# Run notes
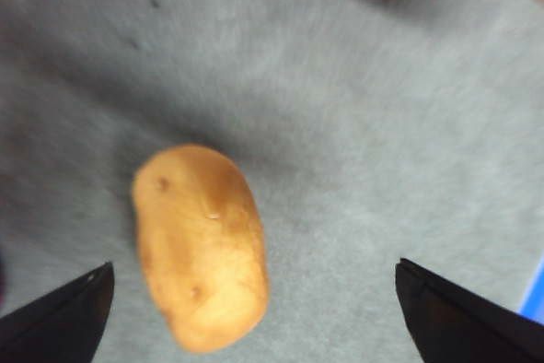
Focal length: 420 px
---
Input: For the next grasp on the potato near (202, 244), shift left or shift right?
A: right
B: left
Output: B
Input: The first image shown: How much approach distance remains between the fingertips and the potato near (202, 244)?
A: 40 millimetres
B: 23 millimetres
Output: A
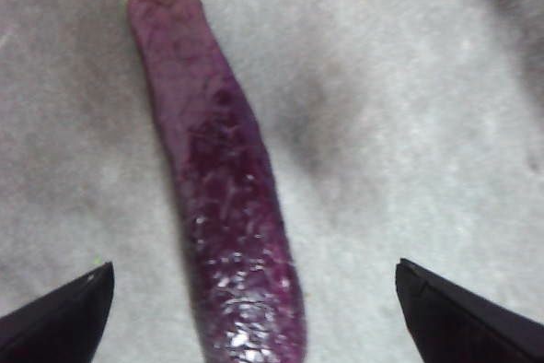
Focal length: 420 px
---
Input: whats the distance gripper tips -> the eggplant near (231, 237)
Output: 16 millimetres
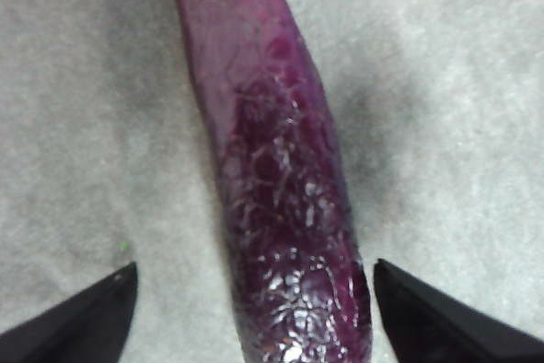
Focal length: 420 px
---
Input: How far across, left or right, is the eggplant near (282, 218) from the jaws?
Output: 7 millimetres right
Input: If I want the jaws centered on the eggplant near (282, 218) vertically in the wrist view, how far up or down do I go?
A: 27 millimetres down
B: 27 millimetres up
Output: B
